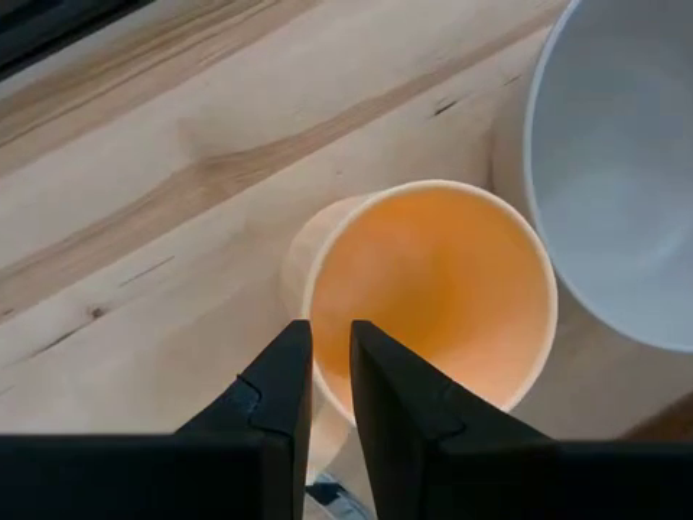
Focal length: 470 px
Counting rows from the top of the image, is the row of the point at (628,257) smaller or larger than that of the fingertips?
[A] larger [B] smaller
B
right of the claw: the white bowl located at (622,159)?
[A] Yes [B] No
A
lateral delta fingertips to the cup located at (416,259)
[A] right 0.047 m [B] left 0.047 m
A
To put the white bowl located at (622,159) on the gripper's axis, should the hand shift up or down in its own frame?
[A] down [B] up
B
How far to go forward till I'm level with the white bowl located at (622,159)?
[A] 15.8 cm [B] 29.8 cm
A
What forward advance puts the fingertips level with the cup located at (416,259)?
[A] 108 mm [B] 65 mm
A
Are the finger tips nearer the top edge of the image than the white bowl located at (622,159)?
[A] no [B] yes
A
